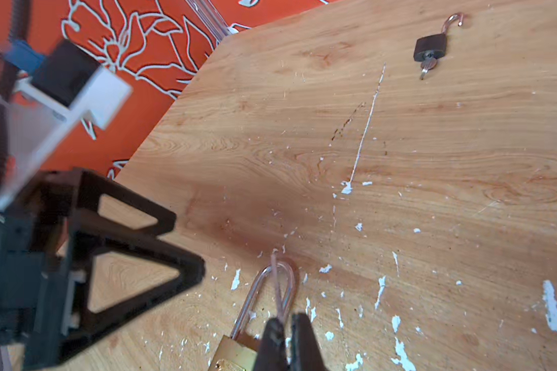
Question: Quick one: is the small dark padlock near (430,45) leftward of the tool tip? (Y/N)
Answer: N

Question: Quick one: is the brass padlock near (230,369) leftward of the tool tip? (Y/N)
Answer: Y

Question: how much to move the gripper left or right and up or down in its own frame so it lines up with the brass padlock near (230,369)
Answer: 1.7 in left and 7.2 in down

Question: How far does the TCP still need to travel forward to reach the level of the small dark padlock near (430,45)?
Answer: roughly 12.7 in

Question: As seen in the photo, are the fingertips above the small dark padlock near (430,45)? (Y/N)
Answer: N

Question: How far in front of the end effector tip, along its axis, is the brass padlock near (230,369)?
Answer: roughly 3.9 in

